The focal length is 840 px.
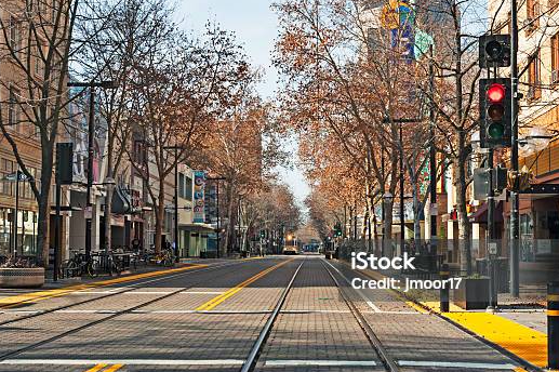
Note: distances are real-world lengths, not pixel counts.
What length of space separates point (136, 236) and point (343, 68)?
40.3 metres

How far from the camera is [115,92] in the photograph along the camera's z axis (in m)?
42.7

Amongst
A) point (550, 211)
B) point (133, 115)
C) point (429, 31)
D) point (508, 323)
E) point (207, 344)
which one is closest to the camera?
point (207, 344)

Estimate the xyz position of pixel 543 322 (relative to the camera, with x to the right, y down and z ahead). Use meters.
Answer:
(5.43, 2.82, 17.28)

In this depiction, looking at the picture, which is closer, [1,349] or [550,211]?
[1,349]

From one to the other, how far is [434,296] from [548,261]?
29.7 ft

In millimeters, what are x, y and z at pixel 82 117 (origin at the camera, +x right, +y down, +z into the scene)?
(-12319, -4297, 52680)

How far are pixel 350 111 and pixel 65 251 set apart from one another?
2042 centimetres

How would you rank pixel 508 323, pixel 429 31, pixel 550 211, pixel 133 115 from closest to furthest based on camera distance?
pixel 508 323
pixel 429 31
pixel 550 211
pixel 133 115

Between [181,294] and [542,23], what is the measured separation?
21.1 metres

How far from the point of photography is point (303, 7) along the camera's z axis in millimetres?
40496

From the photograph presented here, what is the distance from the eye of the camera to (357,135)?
5405 centimetres

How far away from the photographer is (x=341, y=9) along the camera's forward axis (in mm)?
39085

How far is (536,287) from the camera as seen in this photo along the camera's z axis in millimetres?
28836

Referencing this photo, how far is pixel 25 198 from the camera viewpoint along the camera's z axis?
154ft

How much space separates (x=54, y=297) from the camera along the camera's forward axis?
2470 cm

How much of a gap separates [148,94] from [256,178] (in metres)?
32.8

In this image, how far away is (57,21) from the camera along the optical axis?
101 feet

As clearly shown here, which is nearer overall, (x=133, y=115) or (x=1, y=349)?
(x=1, y=349)

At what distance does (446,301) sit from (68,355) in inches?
407

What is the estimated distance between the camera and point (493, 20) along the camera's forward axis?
24.4m

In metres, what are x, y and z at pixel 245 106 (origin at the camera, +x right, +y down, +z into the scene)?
(-2.80, -6.64, 70.34)

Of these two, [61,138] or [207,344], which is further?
[61,138]
